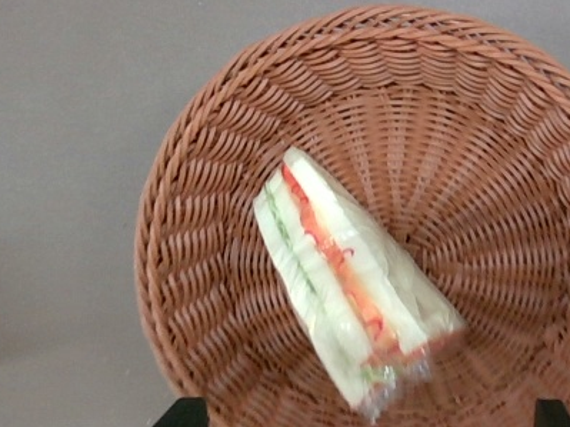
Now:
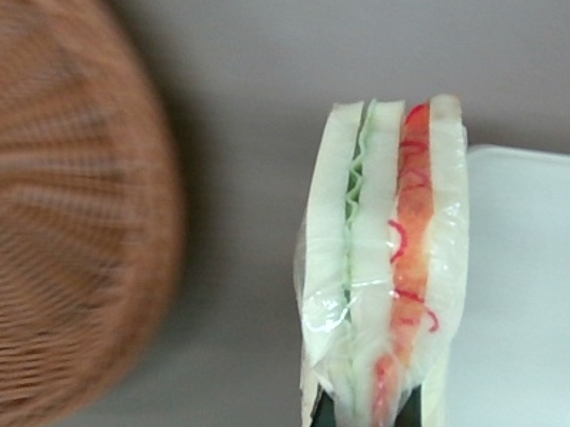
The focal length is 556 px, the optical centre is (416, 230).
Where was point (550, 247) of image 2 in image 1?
out of view
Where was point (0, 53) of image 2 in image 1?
[443, 148]
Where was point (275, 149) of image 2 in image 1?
out of view
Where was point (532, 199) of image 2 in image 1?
out of view
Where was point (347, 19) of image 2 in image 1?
out of view
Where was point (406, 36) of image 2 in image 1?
out of view
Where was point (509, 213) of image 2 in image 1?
out of view
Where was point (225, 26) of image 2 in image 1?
out of view
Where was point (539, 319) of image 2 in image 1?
out of view
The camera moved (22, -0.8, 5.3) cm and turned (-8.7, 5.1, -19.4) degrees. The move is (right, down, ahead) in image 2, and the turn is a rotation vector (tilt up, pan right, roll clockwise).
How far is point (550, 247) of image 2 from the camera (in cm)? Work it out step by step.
Same point in image 1: out of view, so can't triangulate
Depth by eye ≈ 32.2 cm
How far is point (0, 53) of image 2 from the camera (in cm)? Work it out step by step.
Same point in image 1: (443, 148)
Lens distortion: small
Without the rotation = (443, 148) rotated by (8.7, -5.1, 19.4) degrees = (435, 67)
Parallax in x = 435 − 0 = 435 px
Pixels from centre = 435 − 416 = 19 px
Depth = (focal length × move right − pixels from centre × move ahead) ÷ parallax = (556 × 22 − 19 × 5.3) ÷ 435 = (12232 − 100.7) ÷ 435 = 12131.3 ÷ 435 = 27.9 cm
